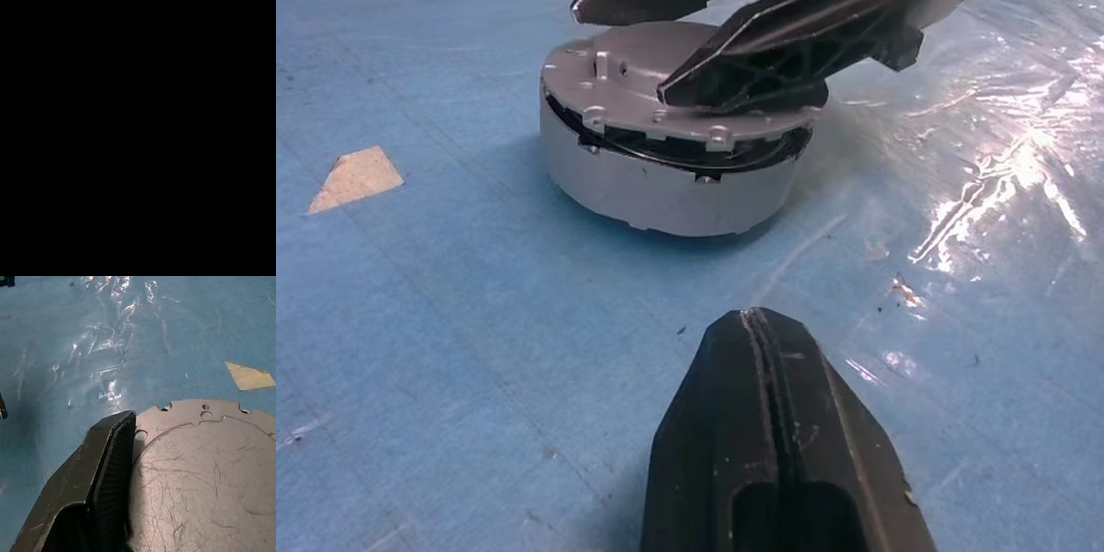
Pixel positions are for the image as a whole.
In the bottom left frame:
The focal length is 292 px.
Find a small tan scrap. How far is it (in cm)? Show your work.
Position in the image: (251, 375)
Opposite edges: (231, 375), (275, 386)
Size in pixels = √((275 - 231)² + (386 - 375)²) = 45 px
Physical size ≈ 2.9 cm
Depth = focal length × physical size / size in pixels = 292 × 2.9 / 45 = 18.8 cm
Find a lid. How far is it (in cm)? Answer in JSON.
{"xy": [219, 496], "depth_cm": 8.2}
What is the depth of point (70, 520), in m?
0.061
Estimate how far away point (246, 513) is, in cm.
7.9
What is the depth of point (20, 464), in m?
0.157
